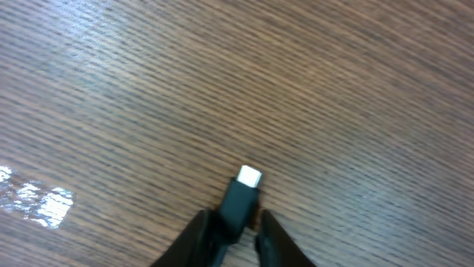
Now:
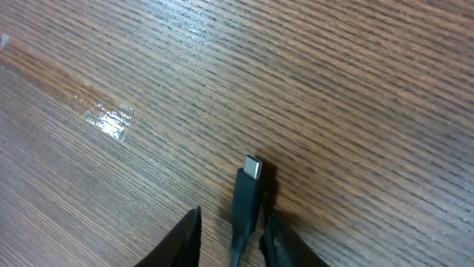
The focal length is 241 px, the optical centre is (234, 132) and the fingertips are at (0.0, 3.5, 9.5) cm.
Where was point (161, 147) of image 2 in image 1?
[111, 231]
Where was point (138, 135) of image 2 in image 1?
[81, 220]
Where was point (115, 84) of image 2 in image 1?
[47, 165]
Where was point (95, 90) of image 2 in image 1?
[16, 172]
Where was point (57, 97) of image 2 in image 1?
out of view
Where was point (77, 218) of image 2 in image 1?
out of view
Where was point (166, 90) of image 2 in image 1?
[117, 171]
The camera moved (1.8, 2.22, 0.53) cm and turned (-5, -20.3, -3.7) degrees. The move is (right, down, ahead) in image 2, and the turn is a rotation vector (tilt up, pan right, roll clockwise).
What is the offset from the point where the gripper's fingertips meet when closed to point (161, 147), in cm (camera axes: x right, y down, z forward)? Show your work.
In image 1: (111, 231)
Lens distortion: small
Corrected for the turn = (111, 231) rotated by (5, 20.3, 3.7) degrees = (203, 194)
Disparity in y = 194 - 147 = 47 px
Pixels from centre = 194 - 132 = 62 px
Depth = (focal length * move down - pixels from centre * move ahead) / disparity = (241 * 2.22 - 62 * 0.53) / 47 = (535.02 - 32.86) / 47 = 502.16 / 47 = 10.7 cm
Right of the camera = (x - centre x) * depth / focal length = (161 - 234) * 10.7 / 241 = -3.2 cm
Down from the camera = (y - centre y) * depth / focal length = (147 - 132) * 10.7 / 241 = 0.7 cm
From the fingertips = (right, down, depth) - fingertips = (-3.2, 0.7, 10.7) - (0.0, 3.5, 9.5) = (-3.2, -2.8, 1.2) cm
Would closing now pinch that exact spot? no
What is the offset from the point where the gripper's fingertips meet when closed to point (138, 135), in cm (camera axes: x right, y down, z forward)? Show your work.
In image 1: (81, 220)
Lens distortion: small
Corrected for the turn = (81, 220) rotated by (5, 20.3, 3.7) degrees = (181, 181)
Disparity in y = 181 - 135 = 46 px
Pixels from centre = 181 - 132 = 49 px
Depth = (focal length * move down - pixels from centre * move ahead) / disparity = (241 * 2.22 - 49 * 0.53) / 46 = (535.02 - 25.97) / 46 = 509.05 / 46 = 11.1 cm
Right of the camera = (x - centre x) * depth / focal length = (138 - 234) * 11.1 / 241 = -4.4 cm
Down from the camera = (y - centre y) * depth / focal length = (135 - 132) * 11.1 / 241 = 0.1 cm
From the fingertips = (right, down, depth) - fingertips = (-4.4, 0.1, 11.1) - (0.0, 3.5, 9.5) = (-4.4, -3.4, 1.6) cm
Would closing now pinch that exact spot? no
